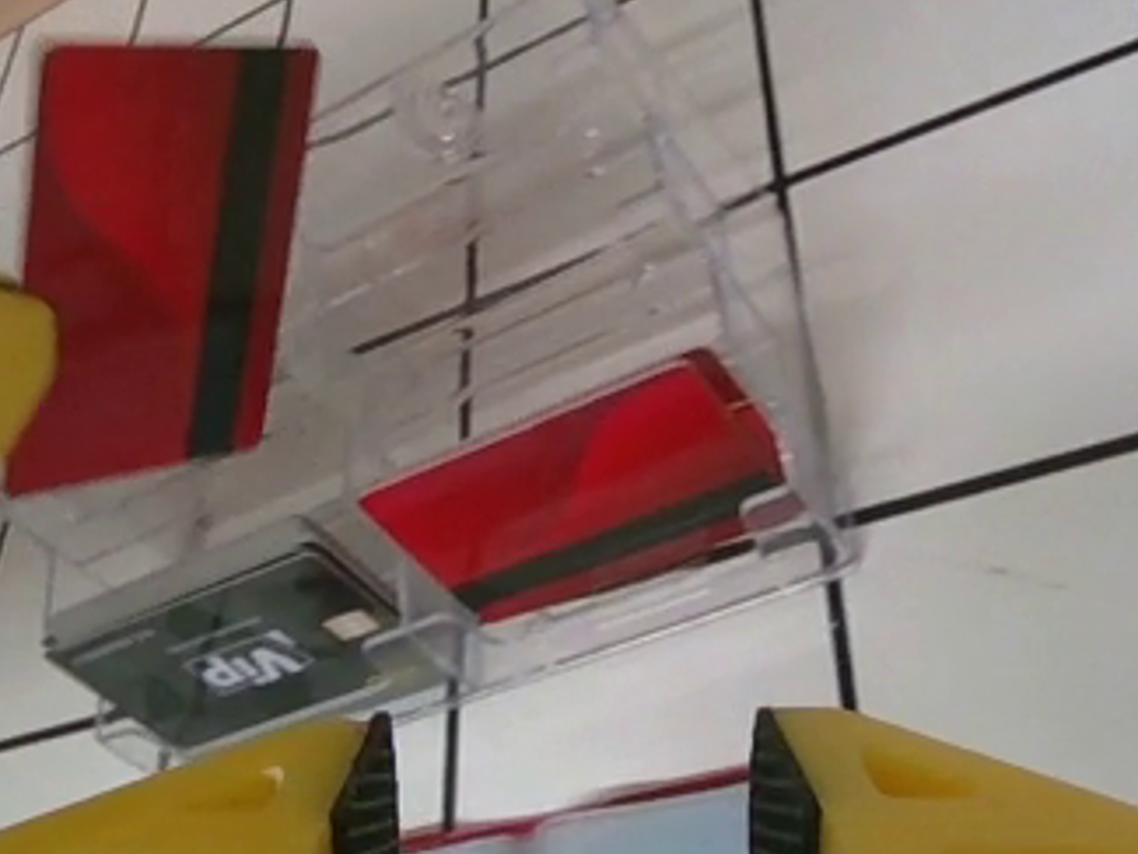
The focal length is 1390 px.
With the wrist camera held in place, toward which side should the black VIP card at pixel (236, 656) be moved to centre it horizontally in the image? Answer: Right.
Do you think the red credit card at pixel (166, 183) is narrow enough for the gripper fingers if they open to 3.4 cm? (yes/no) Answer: No.
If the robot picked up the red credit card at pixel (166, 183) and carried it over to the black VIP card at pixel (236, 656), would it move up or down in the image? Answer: Down.
